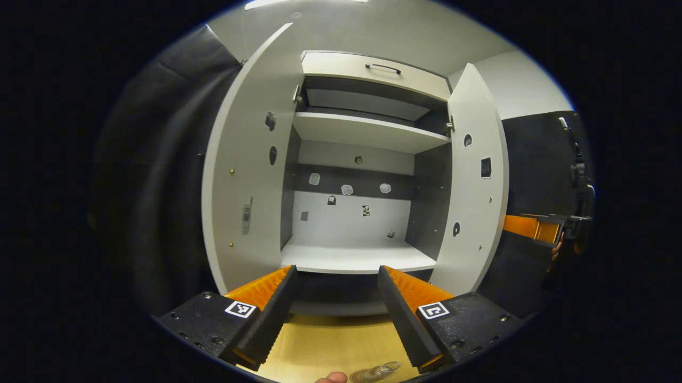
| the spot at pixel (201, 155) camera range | 52 cm |
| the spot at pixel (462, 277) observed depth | 28 cm |
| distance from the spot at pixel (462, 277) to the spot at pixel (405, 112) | 67 cm |
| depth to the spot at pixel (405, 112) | 58 cm |
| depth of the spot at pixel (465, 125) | 34 cm |
